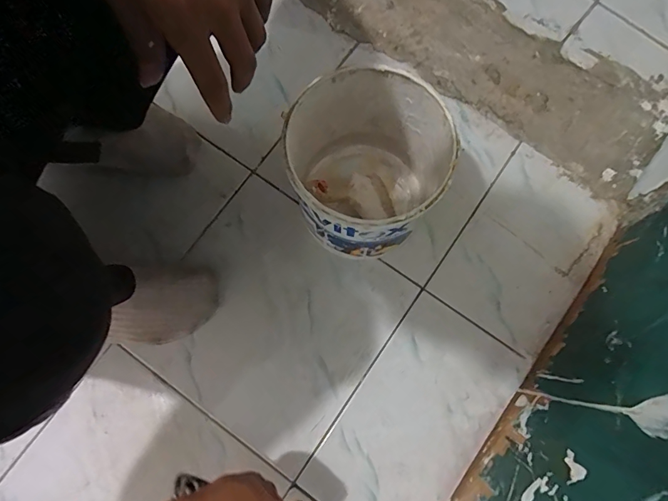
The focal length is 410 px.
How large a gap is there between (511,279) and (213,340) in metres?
0.417

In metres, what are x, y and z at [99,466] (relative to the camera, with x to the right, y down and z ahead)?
(-0.290, 0.268, 0.515)

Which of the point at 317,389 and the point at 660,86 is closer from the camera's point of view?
the point at 317,389

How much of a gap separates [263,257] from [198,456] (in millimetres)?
265

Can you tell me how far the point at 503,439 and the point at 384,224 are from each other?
0.293 metres

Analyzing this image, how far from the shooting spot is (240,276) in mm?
566

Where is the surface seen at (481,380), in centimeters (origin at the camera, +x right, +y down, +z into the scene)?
(19.4, 17.1, 53.4)

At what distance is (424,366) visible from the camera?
1.775 ft

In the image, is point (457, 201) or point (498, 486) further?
point (457, 201)

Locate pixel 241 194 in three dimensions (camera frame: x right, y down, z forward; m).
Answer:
(-0.135, -0.082, 0.603)

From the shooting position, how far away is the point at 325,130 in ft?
1.728

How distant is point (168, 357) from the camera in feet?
1.799

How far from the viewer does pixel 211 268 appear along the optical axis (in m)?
0.563

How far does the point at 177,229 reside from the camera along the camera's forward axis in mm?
578

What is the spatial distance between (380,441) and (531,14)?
0.702 m

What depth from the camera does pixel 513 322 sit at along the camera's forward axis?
55.2cm

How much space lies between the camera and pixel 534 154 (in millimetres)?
604

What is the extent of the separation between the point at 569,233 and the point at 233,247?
0.478 meters

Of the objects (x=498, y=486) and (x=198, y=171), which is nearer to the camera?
(x=498, y=486)

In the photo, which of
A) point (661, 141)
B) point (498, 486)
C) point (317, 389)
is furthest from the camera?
point (661, 141)

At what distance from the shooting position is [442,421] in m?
0.523

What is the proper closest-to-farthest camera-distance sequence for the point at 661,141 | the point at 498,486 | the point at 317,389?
1. the point at 498,486
2. the point at 317,389
3. the point at 661,141

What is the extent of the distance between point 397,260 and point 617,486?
0.343 meters
